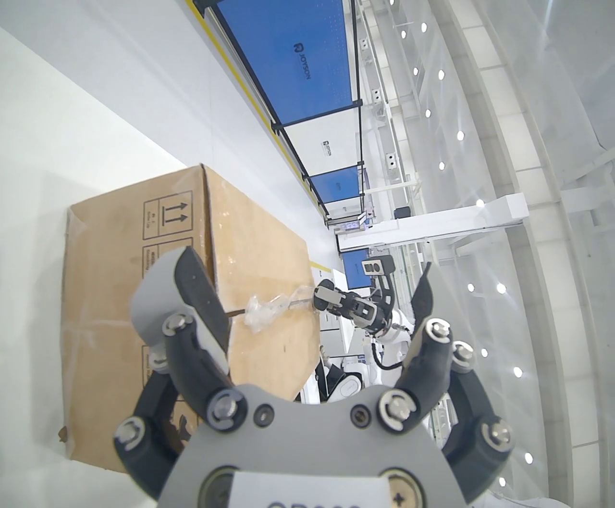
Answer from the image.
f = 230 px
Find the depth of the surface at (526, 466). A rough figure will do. 437 centimeters
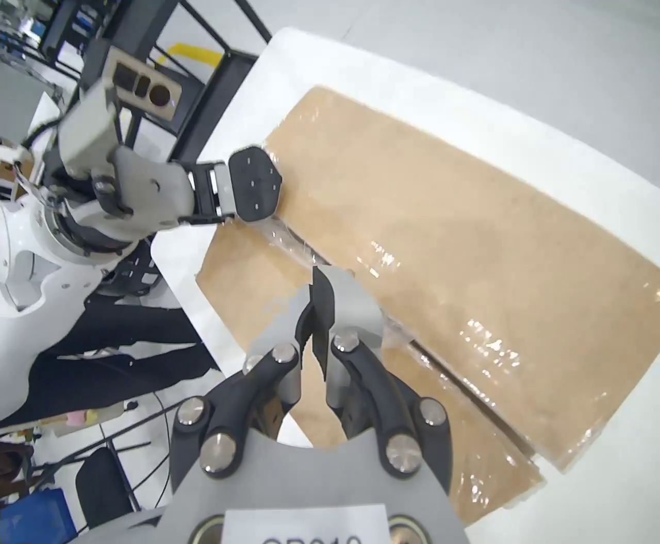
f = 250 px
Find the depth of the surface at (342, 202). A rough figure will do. 19 centimeters
